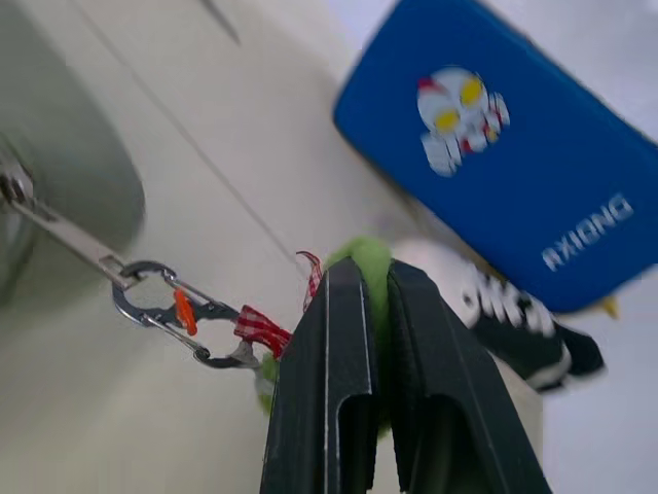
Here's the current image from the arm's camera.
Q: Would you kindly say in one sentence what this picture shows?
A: It shows a black gripper holding a soft green item attached to a clip, near a blue case and a black and white shoe.
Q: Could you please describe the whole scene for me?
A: Black gripper jaws reach in from the bottom of the photo and close around something soft and green with a red and white checked ribbon, which is linked to a dark carabiner-style clip and a metal piece on the left. A blue case with a cartoon figure and white lettering is at the upper right, with a black and white sneaker just below it. The background is a pale surface, and parts of the picture are blurry.
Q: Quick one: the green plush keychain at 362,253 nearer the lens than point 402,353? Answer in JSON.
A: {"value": false}
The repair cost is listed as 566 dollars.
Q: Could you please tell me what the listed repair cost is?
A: The listed repair cost is 566 dollars.
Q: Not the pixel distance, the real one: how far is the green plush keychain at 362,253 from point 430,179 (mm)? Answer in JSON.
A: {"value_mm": 390}
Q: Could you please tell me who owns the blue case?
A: I'm afraid the photo can't tell me who owns it.
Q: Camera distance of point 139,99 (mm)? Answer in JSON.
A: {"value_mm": 309}
